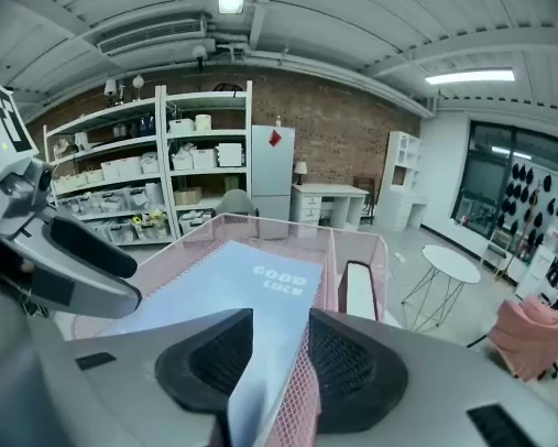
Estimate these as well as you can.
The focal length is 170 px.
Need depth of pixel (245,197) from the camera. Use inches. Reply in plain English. From the lens, pixel (245,197) is about 76.8 inches away.
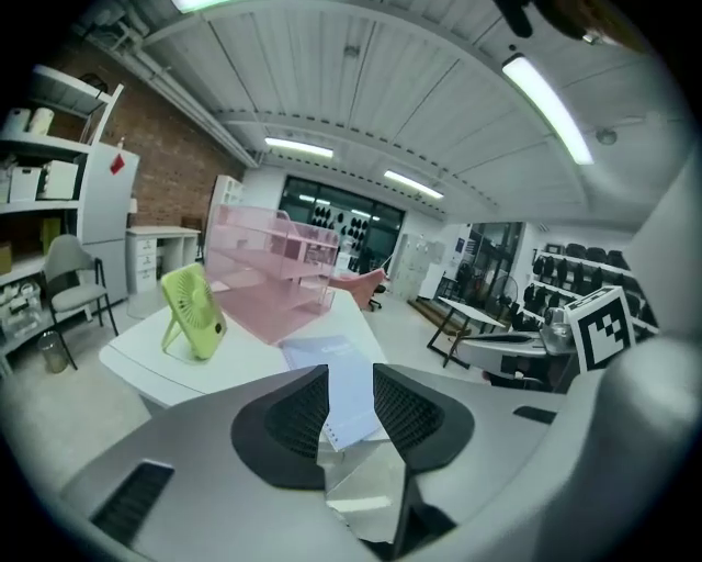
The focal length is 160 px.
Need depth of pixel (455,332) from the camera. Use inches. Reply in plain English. From the lens, pixel (455,332) is about 112.4 inches away.
